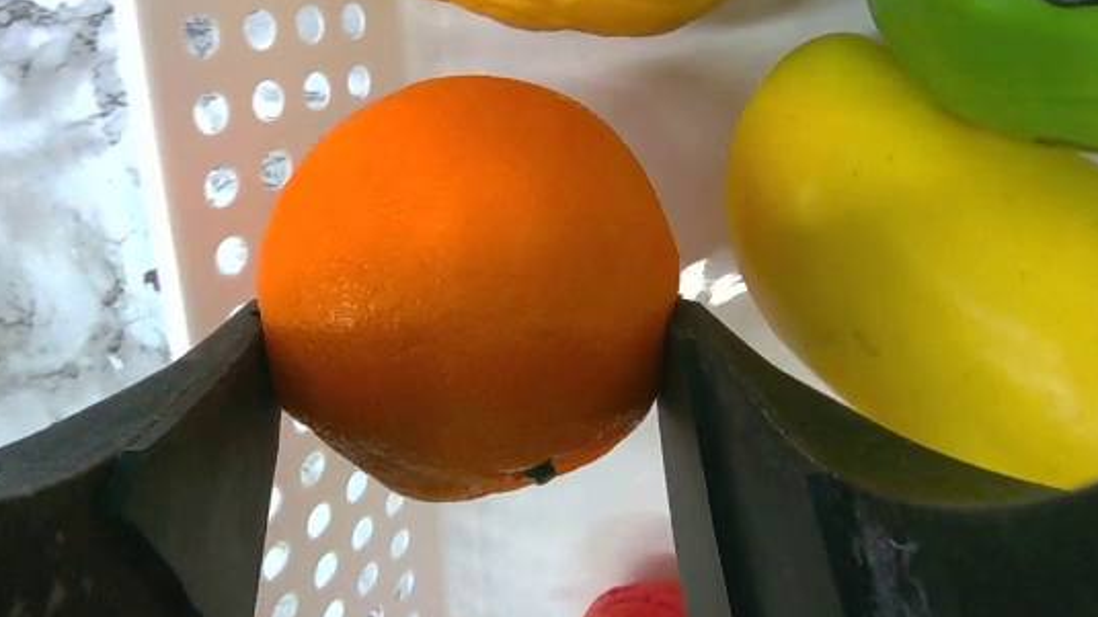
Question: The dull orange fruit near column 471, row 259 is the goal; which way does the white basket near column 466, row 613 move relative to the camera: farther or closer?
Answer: Closer

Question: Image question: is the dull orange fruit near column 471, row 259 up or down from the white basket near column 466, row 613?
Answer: Up

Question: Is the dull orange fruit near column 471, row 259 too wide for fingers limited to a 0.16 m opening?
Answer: No

